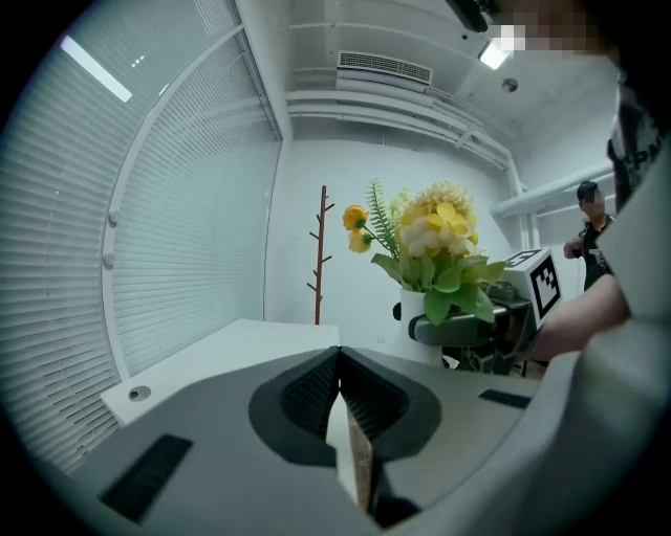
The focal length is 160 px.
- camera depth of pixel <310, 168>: 1.70 metres
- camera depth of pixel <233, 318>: 0.89 metres
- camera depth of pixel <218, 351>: 0.52 metres
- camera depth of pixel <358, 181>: 1.71 metres
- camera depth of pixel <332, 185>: 1.70 metres
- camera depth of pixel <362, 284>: 1.69 metres
